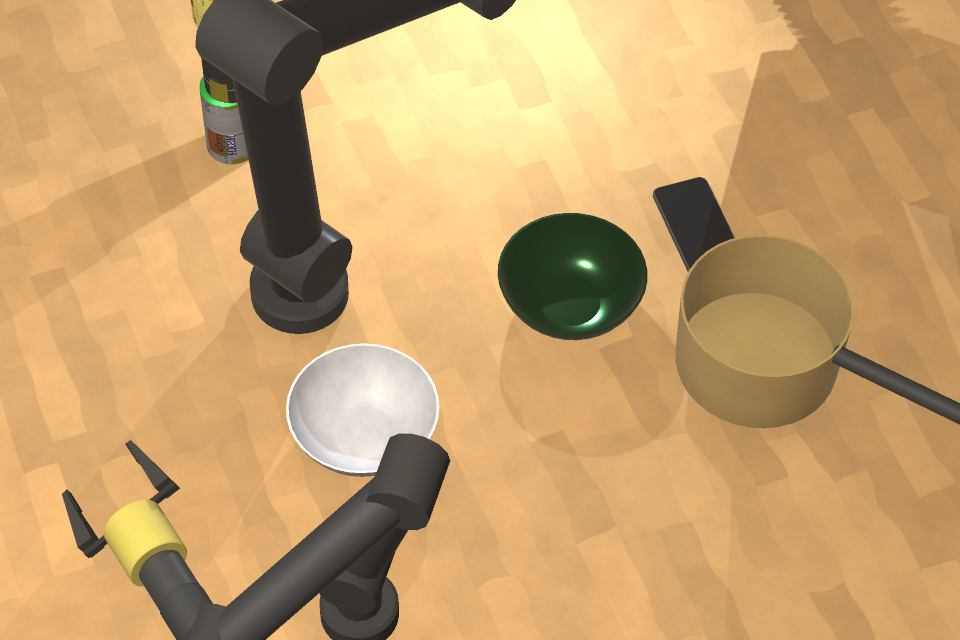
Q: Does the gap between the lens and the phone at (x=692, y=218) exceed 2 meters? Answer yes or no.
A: yes
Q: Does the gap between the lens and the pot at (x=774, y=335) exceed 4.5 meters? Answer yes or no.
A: no
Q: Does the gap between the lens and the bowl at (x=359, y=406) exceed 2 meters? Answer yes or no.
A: yes
